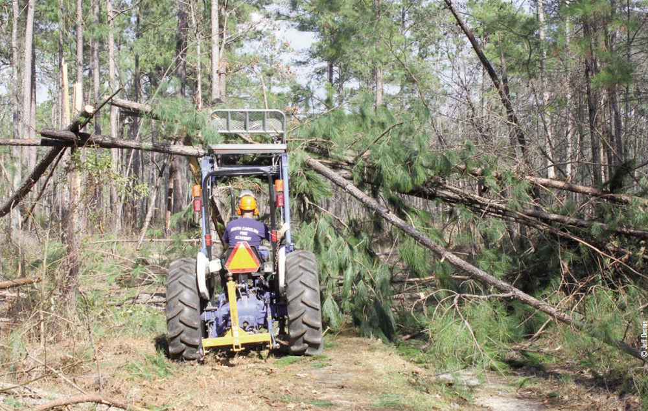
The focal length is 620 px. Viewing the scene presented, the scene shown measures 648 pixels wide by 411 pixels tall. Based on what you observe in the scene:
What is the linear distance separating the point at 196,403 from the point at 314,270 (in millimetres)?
1971

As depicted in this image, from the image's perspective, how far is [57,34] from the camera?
2233cm

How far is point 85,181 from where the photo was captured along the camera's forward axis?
6258 mm

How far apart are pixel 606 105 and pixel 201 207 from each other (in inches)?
238

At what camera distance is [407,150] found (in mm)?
6891

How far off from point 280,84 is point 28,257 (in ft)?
43.3

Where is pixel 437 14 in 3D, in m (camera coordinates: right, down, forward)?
(2.46, -4.14, 13.45)

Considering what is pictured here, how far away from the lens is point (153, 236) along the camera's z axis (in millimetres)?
8758

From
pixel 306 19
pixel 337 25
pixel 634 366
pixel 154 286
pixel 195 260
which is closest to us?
pixel 634 366

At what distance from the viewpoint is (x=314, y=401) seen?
4.47 m

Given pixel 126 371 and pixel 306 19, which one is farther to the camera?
pixel 306 19

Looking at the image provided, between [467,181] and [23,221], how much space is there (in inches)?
191

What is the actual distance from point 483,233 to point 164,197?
116ft

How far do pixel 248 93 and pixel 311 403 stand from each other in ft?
41.3

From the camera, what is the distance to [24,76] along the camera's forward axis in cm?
1689

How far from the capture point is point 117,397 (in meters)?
4.20

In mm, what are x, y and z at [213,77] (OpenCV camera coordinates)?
(-2080, -2409, 11680)

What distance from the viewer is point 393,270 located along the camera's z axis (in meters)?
7.41

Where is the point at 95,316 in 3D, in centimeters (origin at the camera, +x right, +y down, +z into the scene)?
(-228, 111, 619)

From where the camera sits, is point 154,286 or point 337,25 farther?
point 337,25

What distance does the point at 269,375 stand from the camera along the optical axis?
17.5 ft

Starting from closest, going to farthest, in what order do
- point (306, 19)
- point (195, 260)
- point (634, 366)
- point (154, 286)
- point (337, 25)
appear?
point (634, 366), point (195, 260), point (154, 286), point (337, 25), point (306, 19)

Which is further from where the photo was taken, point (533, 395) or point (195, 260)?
point (195, 260)
